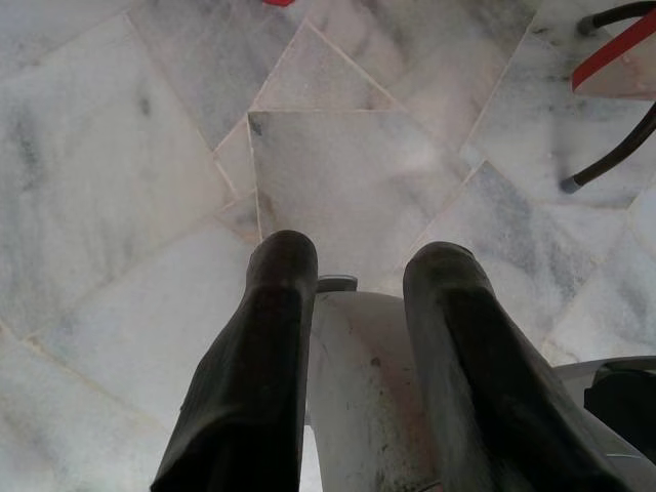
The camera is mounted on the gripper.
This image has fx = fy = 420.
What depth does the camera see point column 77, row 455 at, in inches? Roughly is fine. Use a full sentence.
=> Relative to the camera, point column 77, row 455 sits at a depth of 23 inches.
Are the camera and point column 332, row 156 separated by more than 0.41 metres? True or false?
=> true
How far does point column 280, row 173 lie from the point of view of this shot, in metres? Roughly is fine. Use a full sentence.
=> The distance between the lens and point column 280, row 173 is 0.64 metres.
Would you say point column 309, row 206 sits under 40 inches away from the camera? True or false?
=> true
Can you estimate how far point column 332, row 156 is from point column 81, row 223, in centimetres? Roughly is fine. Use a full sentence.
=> The straight-line distance between point column 81, row 223 and point column 332, row 156 is 38 centimetres.
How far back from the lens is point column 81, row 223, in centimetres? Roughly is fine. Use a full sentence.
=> Point column 81, row 223 has a depth from the camera of 60 centimetres.
